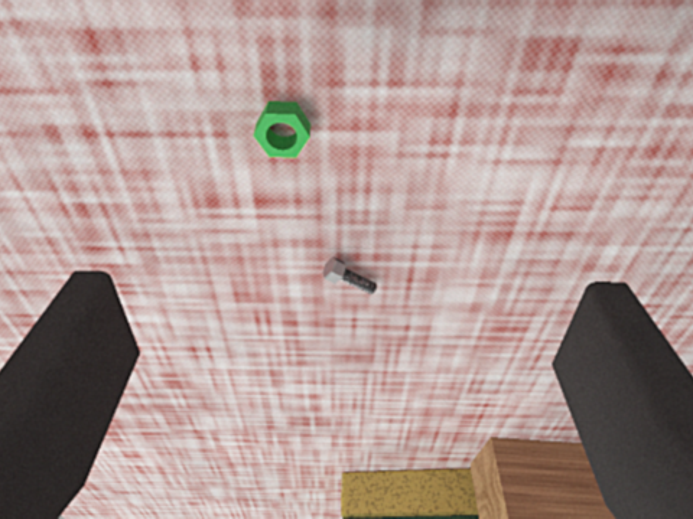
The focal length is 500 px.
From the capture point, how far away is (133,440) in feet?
1.13

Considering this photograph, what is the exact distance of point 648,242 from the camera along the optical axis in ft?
0.68

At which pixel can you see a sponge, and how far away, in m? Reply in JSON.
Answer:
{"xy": [409, 495], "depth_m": 0.363}

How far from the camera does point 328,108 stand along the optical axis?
164 mm

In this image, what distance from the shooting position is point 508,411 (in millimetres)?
312

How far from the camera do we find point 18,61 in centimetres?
15.1

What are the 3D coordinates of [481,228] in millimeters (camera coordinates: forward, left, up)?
(202, -54, 12)

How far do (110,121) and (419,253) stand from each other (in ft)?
0.42

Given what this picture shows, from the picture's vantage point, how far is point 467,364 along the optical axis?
0.898 ft

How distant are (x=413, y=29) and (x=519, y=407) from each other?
241 millimetres

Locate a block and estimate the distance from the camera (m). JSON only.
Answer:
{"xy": [536, 480], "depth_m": 0.320}

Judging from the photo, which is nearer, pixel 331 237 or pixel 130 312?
pixel 331 237

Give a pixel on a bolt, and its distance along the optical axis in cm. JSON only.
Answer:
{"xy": [340, 271], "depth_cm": 20.8}

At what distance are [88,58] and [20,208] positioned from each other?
0.254 ft

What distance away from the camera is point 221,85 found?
0.16 meters

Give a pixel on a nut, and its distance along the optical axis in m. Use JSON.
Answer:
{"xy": [280, 142], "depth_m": 0.168}

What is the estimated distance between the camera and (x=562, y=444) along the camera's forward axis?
1.116 feet

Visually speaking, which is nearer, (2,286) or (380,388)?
(2,286)

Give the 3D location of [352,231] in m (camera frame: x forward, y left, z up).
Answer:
(0.203, -0.003, 0.011)

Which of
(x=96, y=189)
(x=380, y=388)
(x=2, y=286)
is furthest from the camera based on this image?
(x=380, y=388)
